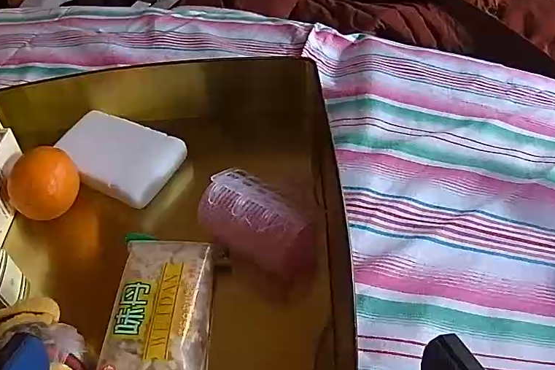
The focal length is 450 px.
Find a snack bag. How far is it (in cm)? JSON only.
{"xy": [153, 363], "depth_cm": 19.3}
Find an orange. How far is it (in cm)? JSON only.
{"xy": [44, 179], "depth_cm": 27.1}
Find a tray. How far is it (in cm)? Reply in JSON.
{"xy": [282, 357], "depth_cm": 22.0}
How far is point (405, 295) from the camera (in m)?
0.23
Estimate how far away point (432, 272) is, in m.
0.24
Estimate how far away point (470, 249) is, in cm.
25.2
